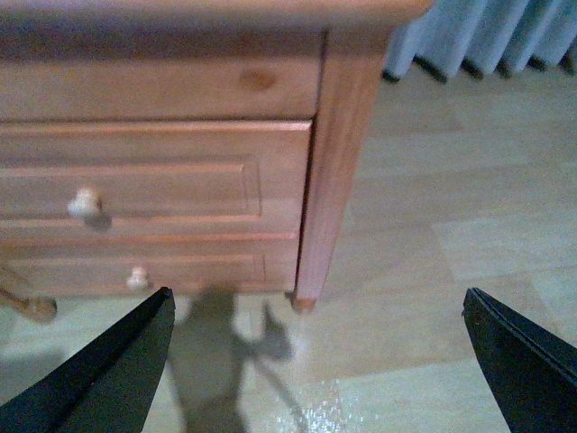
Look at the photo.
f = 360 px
Looking at the image, is the round knob at 85,207 situated on the gripper's left or right?
1: left 2: right
Answer: 1
Looking at the image, is the drawer at 77,74 situated on the gripper's left or right?
1: left 2: right
Answer: 1
How much more forward travel do the fingers need to be level with the round knob at 85,207?
1: 118 mm 2: 184 mm 3: 287 mm
Answer: 2
Is the gripper going to be short of the drawer at 77,74 even after moving 71 mm in the direction it points?
1: Yes 2: No
Answer: 1
